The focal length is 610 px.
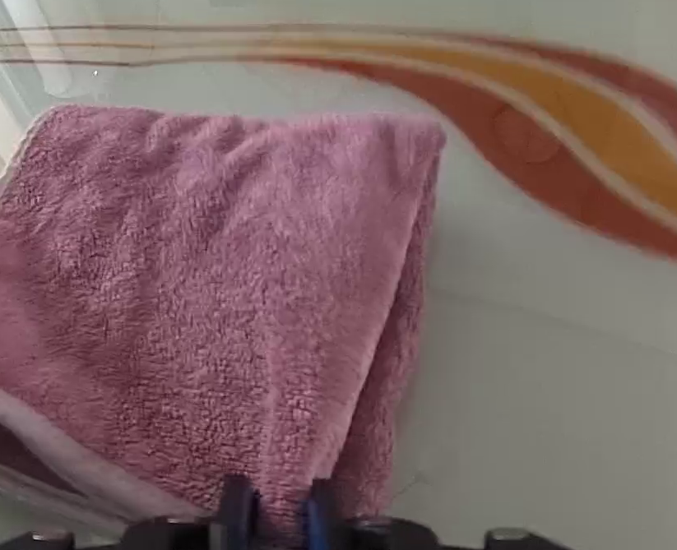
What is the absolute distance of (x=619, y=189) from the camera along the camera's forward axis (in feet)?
0.78

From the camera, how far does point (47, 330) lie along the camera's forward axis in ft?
0.47

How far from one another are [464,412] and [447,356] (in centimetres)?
2.0

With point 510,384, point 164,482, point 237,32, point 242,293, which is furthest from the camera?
point 237,32

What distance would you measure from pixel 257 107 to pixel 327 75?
3.9cm

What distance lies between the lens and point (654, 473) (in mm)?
167

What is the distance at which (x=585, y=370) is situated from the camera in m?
0.19

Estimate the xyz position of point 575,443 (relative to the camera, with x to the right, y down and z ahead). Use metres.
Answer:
(0.074, 0.050, 0.175)

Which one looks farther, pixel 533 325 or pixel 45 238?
pixel 533 325

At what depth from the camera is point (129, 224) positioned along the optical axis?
16.7 centimetres

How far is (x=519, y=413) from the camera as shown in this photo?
18.1 centimetres

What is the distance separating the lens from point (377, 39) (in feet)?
1.00

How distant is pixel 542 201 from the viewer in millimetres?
233

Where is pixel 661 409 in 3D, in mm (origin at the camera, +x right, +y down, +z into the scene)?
(108, 40, 179)

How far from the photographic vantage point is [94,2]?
1.206 ft

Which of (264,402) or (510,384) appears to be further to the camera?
(510,384)

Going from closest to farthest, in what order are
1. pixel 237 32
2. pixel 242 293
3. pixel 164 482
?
pixel 164 482
pixel 242 293
pixel 237 32

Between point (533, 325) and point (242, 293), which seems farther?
point (533, 325)

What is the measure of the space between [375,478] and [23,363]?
8.8 centimetres

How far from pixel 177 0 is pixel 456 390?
29.9 centimetres

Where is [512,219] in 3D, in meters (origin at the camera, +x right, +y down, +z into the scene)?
(0.066, -0.022, 0.227)

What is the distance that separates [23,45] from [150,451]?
0.33 metres
